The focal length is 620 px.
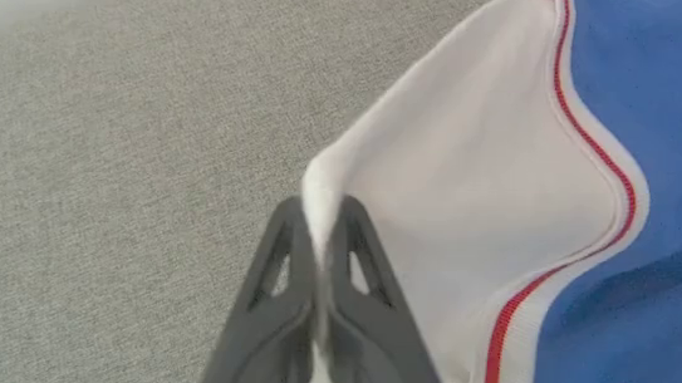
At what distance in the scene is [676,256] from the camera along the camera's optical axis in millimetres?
196

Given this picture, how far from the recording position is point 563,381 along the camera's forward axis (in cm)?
18.6

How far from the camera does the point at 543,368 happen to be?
0.620 feet

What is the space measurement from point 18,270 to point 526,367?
0.669ft

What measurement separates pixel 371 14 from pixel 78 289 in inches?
7.21

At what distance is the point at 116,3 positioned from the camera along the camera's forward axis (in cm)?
35.3

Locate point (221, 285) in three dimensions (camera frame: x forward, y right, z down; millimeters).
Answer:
(239, -46, 36)

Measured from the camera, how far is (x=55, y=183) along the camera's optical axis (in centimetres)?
27.8

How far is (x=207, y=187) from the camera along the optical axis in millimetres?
263

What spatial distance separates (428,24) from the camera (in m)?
0.291

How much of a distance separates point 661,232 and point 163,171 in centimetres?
19.6

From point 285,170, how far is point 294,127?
0.022 meters

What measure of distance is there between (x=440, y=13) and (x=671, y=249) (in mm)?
156

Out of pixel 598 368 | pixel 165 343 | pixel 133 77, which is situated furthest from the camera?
pixel 133 77

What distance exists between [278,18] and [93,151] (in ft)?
0.368

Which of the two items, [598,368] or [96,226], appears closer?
[598,368]

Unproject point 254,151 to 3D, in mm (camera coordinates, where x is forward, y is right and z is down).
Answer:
(269, -38, -18)

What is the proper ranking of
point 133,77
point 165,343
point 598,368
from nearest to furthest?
point 598,368 → point 165,343 → point 133,77

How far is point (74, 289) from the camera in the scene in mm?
248

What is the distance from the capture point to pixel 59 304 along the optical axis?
24.6 cm

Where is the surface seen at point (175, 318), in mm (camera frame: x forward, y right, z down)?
(235, -63, 48)

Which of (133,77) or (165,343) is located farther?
(133,77)
